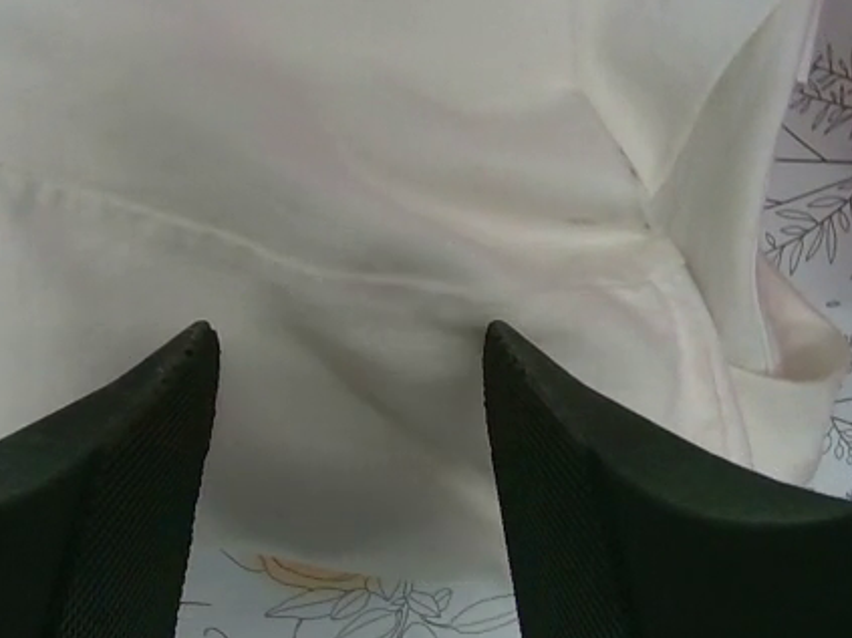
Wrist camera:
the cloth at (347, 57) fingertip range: 5.6 centimeters
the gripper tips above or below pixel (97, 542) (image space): above
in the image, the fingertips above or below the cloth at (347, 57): below
